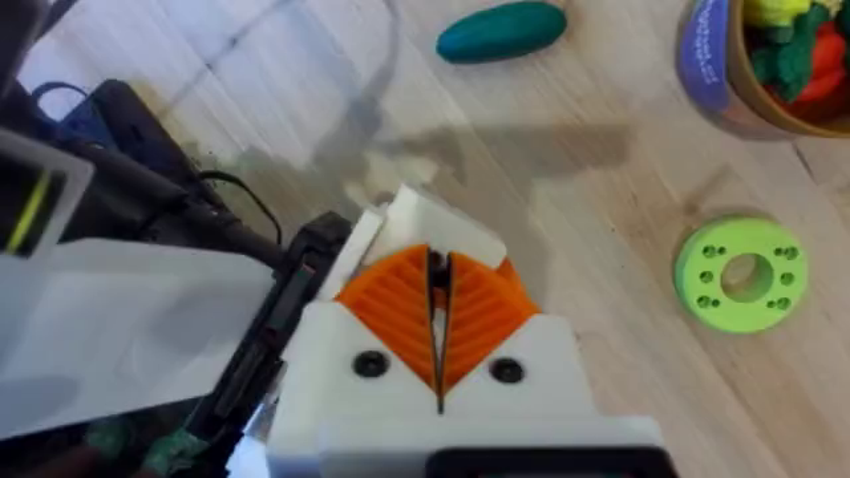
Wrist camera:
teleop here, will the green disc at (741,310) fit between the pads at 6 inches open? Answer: Yes
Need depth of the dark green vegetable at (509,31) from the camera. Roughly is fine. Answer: Approximately 13 inches
